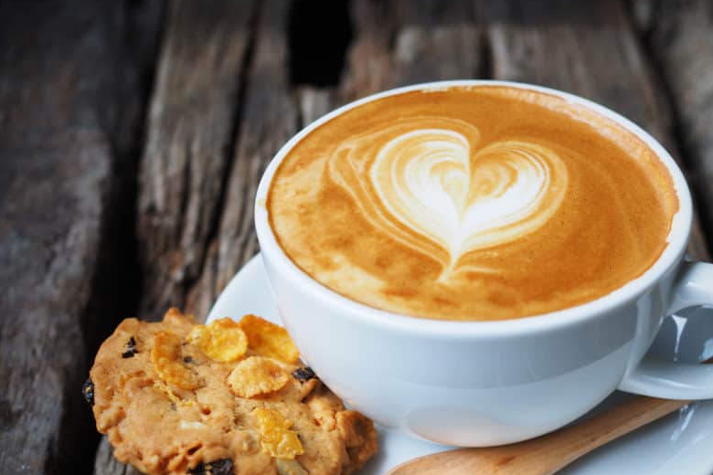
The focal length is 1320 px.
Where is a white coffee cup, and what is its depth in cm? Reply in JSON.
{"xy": [514, 350], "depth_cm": 30.8}
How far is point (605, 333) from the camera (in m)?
0.32
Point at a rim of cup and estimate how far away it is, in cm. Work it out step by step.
Pixel: (502, 323)
Endpoints: (259, 237), (686, 237)
Span in pixels = 686 - 259 = 427 px
Physical span ≈ 10.1 cm
Depth = focal length × physical span / span in pixels = 1320 × 10.1 / 427 = 31.2 cm
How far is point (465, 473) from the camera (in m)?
0.34
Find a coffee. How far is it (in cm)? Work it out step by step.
Pixel: (473, 203)
Endpoints: (267, 203), (677, 205)
Span in pixels = √((677 - 267)² + (205 - 203)²) = 410 px
Physical span ≈ 10.7 cm
Depth = focal length × physical span / span in pixels = 1320 × 10.7 / 410 = 34.4 cm
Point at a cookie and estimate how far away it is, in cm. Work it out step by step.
Pixel: (224, 417)
Endpoints: (95, 362), (354, 471)
Span in pixels = √((354 - 95)² + (471 - 362)²) = 281 px
Physical span ≈ 6.9 cm
Depth = focal length × physical span / span in pixels = 1320 × 6.9 / 281 = 32.4 cm
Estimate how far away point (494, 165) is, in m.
0.36
